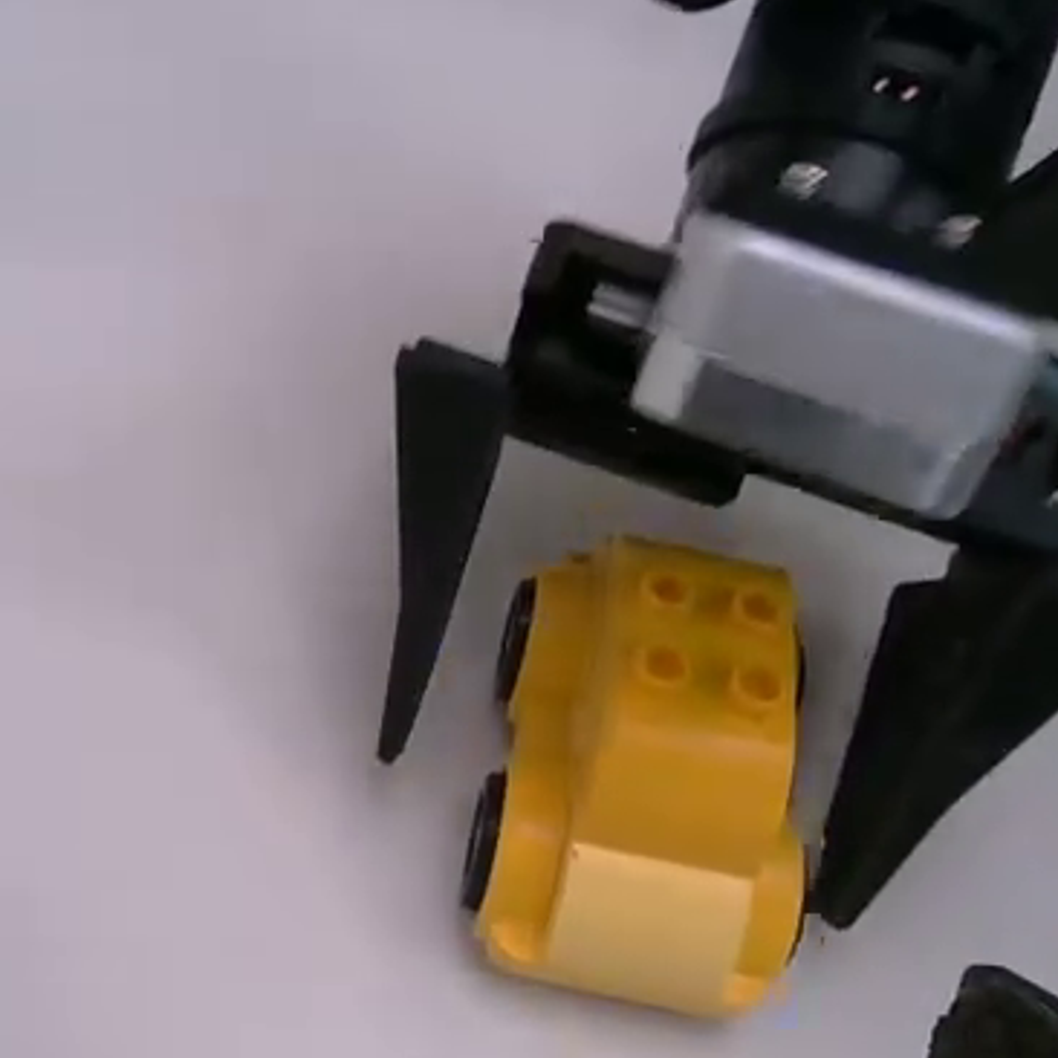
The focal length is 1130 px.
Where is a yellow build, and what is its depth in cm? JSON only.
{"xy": [631, 851], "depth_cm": 19.4}
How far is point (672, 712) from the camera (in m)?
0.191
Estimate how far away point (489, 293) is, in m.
0.327
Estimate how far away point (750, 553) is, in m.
0.281
